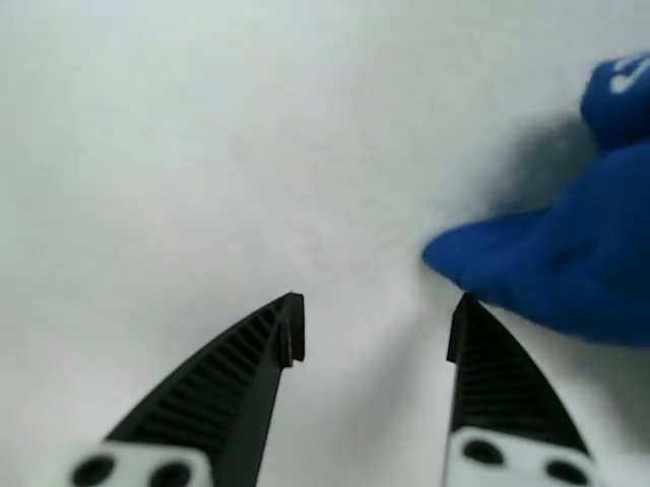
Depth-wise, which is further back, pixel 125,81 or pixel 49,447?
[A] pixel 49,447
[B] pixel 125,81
A
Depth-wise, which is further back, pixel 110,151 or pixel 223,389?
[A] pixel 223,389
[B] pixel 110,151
B
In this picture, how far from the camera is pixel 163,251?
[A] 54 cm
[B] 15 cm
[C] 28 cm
B
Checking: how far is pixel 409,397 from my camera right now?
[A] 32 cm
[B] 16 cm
B
